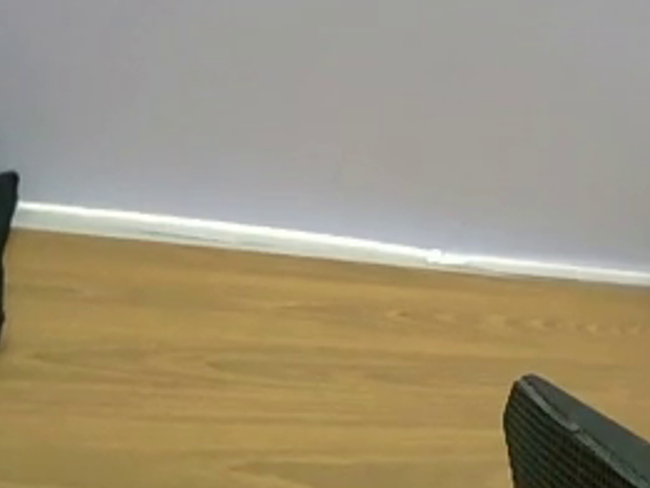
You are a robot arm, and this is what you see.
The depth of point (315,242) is 82.4 cm.
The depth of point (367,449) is 64.2 cm.
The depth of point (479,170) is 83.2 cm.
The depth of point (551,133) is 82.3 cm.
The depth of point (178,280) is 73.8 cm.
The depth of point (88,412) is 60.3 cm.
